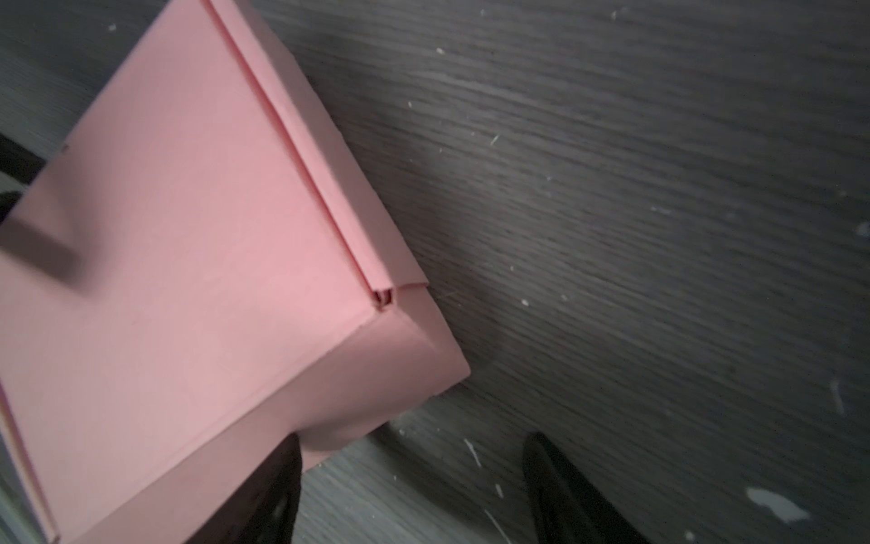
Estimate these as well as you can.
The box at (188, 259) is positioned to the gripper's left.
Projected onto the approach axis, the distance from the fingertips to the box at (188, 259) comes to 0.7 inches.
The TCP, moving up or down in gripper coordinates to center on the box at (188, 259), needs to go 2.1 inches up.
